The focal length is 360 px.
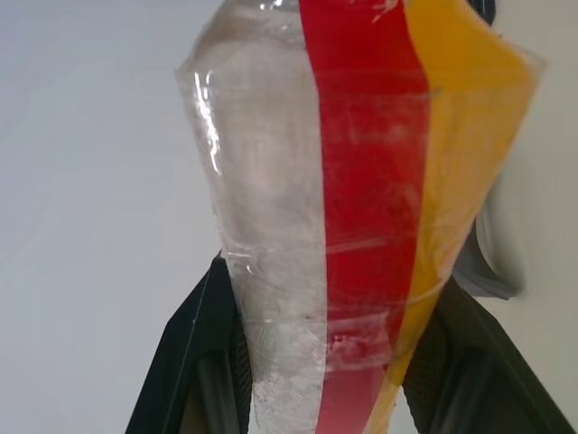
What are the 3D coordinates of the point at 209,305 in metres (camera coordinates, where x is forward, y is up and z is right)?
(0.067, -0.016, -0.015)

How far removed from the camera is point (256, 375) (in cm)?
7.5

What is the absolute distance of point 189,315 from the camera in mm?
66

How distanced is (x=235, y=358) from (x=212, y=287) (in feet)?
0.047

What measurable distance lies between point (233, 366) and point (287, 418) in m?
0.026

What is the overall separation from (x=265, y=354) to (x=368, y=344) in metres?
0.020

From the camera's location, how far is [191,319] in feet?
0.212

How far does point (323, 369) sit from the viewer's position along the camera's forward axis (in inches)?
2.70

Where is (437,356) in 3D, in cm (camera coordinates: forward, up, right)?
(6.3, -2.4, 2.6)

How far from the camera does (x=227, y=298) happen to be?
6.8 cm

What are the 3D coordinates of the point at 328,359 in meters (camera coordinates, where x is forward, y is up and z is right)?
(0.067, -0.026, 0.007)

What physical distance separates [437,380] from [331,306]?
0.024 metres

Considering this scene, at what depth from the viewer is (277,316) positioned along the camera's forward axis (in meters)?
0.066

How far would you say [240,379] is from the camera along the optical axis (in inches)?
2.73

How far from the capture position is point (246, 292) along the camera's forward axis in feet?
0.220

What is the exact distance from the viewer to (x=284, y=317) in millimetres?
66

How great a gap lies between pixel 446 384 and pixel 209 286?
1.85 inches
